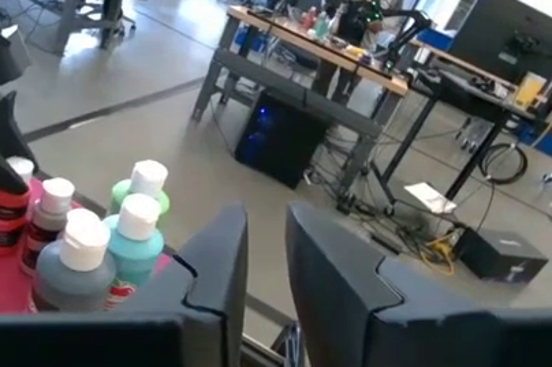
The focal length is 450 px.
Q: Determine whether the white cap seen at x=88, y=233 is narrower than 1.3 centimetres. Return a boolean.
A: false
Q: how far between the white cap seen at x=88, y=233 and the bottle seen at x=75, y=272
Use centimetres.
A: 2.5
